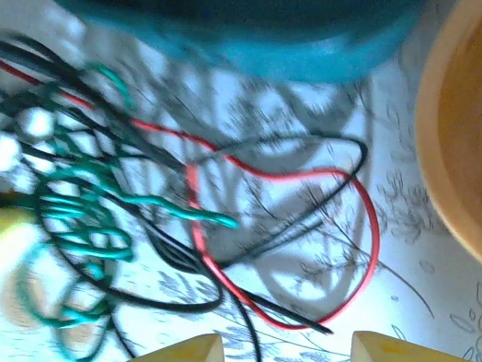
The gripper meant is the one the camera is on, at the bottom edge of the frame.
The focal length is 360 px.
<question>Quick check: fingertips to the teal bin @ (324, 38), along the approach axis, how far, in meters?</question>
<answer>0.055 meters</answer>
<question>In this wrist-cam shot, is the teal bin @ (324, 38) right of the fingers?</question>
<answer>yes</answer>
